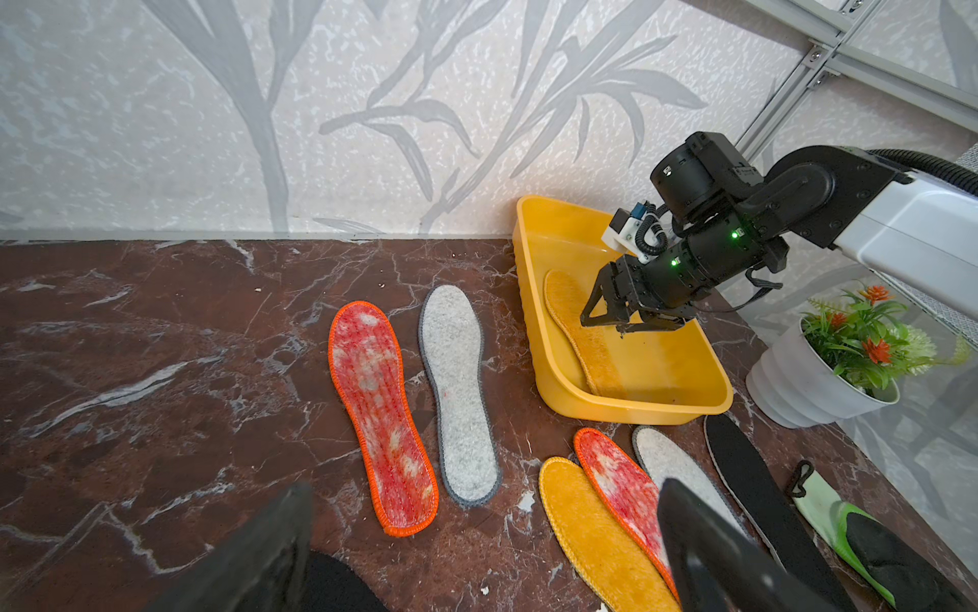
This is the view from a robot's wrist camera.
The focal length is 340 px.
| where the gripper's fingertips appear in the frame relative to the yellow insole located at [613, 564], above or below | above |
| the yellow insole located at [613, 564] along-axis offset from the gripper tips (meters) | 0.117 |
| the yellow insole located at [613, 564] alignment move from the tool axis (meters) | right: 0.116, then down: 0.254 |
